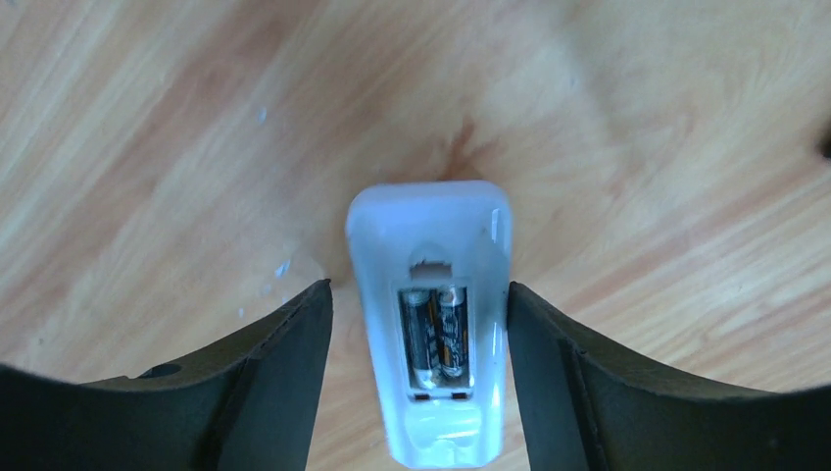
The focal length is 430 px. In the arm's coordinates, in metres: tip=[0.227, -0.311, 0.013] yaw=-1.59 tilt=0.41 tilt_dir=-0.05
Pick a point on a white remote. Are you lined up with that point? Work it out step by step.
White remote: at (428, 324)
Going straight down, the gripper lands at: (419, 289)
Offset right in the image ≈ 0.003 m
Offset up in the image ≈ -0.003 m
Image right, in the arm's axes = (cos(yaw), sin(yaw)) = (cos(-1.59), sin(-1.59)) = (-0.019, -1.000)
Image up, in the arm's axes = (-sin(yaw), cos(yaw)) = (1.000, -0.019)
Move = offset right × image right + offset up × image up = 0.003 × (-0.019, -1.000) + (-0.003) × (1.000, -0.019) = (-0.003, -0.003) m
Goal = tip + move = (0.227, -0.311) + (-0.003, -0.003) = (0.224, -0.314) m
Length of the move = √((-0.003)² + (-0.003)²) = 0.004 m
Lined up (within 0.02 m)? 0.004 < 0.02, so yes
